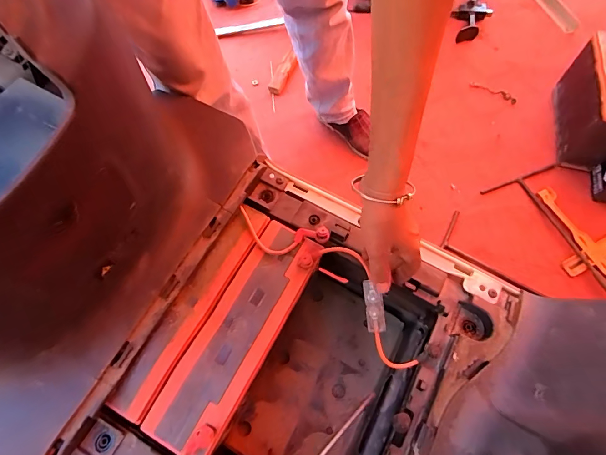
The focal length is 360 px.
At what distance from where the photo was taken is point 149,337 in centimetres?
38.5

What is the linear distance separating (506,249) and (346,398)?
1.665ft

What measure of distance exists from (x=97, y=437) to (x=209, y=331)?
0.146m

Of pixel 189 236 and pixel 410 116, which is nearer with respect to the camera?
pixel 410 116

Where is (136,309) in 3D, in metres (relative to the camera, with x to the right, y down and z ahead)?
(-0.172, 0.085, 0.376)

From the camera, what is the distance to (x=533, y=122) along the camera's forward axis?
93.3 cm

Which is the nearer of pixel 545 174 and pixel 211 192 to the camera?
pixel 211 192

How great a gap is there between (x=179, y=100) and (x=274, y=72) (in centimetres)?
63.4

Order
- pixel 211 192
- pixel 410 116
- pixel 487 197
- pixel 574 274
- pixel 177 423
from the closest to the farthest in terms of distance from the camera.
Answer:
pixel 410 116 < pixel 177 423 < pixel 211 192 < pixel 574 274 < pixel 487 197

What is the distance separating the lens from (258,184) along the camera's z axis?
0.475 meters

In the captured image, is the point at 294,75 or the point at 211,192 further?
the point at 294,75

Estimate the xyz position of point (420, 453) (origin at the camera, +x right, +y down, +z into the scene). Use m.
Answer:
(0.115, 0.221, 0.356)

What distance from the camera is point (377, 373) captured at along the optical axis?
21.27 inches

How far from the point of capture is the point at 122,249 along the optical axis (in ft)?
1.101

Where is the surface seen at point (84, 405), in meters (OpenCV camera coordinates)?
(-0.208, 0.170, 0.347)

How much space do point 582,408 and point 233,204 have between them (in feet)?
1.272

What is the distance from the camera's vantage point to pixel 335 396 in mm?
539

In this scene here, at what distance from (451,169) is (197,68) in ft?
2.224

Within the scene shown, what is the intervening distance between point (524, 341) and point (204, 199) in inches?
15.04

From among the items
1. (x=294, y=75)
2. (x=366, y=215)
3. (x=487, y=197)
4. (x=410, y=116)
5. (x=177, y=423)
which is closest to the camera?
(x=410, y=116)

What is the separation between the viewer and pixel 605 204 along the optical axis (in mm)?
814

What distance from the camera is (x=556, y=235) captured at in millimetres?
797

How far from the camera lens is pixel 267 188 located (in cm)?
47.3
